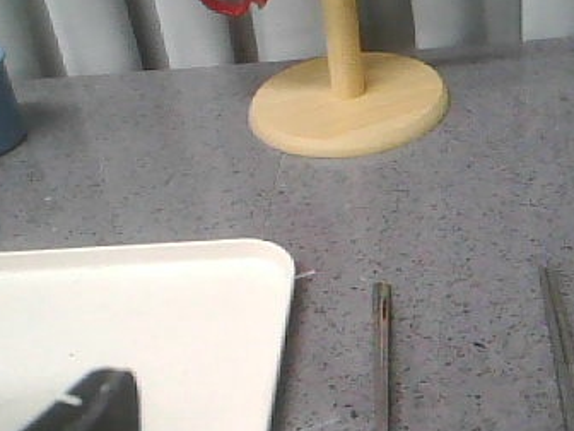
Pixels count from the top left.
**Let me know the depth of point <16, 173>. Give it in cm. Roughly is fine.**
I'd say 61cm.

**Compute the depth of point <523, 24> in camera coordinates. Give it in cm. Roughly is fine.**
69cm from the camera.

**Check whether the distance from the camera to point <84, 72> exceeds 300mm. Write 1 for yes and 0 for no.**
1

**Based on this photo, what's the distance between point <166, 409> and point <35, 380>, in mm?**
75mm

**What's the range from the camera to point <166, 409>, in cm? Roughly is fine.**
Depth: 40cm.

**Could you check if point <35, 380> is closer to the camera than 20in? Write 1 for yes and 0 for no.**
1

